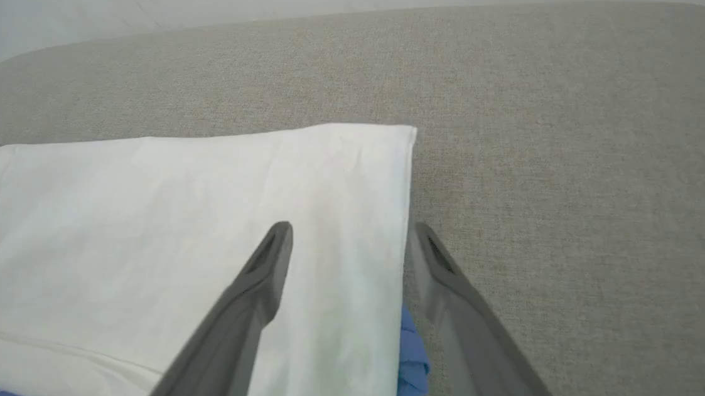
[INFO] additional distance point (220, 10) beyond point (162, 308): 35 centimetres
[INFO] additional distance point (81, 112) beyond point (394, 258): 15 centimetres
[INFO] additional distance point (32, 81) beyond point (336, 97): 12 centimetres
